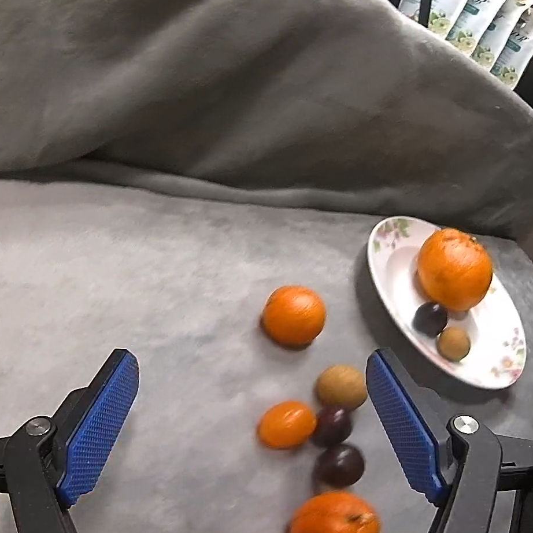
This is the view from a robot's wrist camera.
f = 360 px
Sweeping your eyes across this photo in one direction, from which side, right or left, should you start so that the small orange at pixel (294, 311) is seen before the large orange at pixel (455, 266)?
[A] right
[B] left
[B]
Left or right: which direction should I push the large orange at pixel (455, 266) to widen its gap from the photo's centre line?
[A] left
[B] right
[B]
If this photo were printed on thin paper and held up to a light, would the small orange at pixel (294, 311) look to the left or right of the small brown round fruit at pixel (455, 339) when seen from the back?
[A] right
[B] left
[A]
